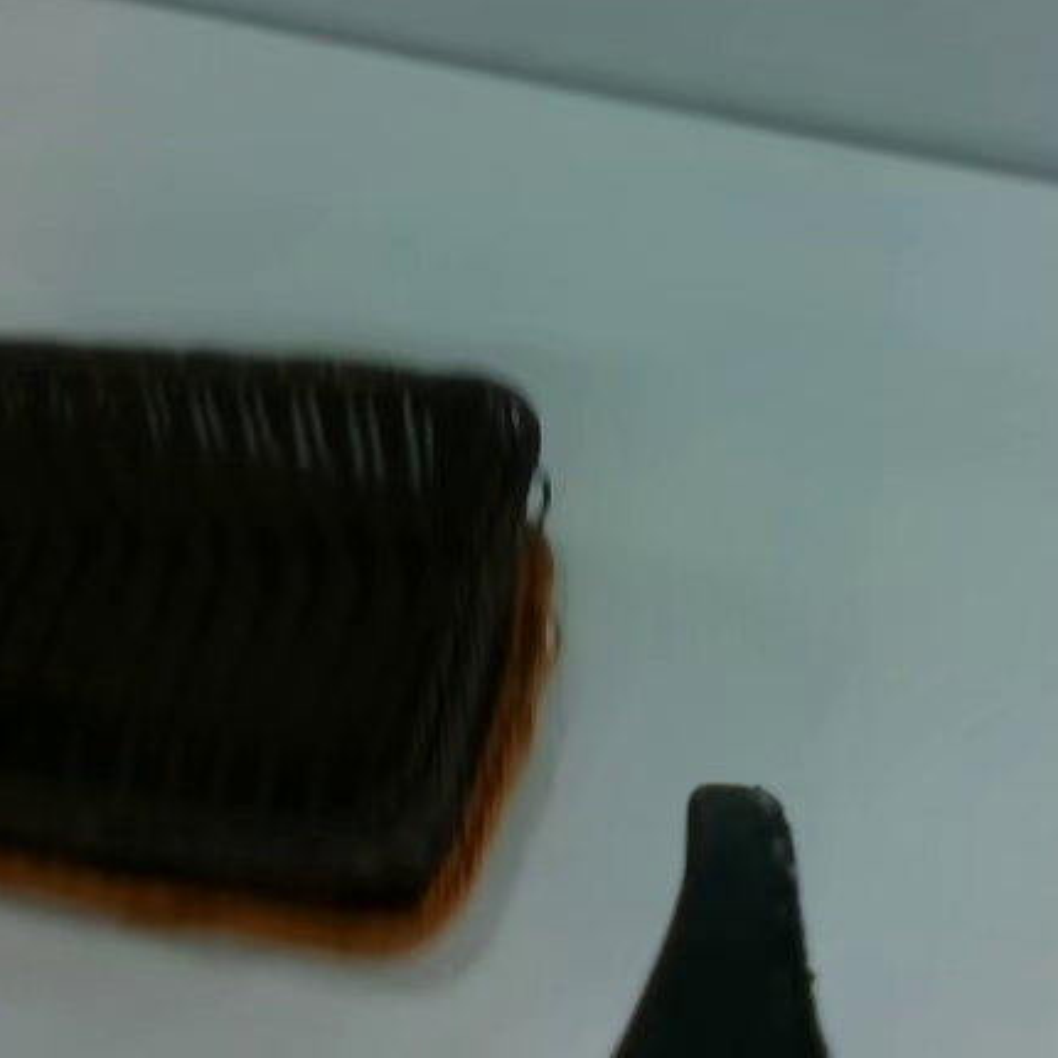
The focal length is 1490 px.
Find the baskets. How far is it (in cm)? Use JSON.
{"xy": [148, 618], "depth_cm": 67.0}
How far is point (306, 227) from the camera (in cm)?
76.7
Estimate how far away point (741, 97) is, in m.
0.799
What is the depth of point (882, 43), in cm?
73.7
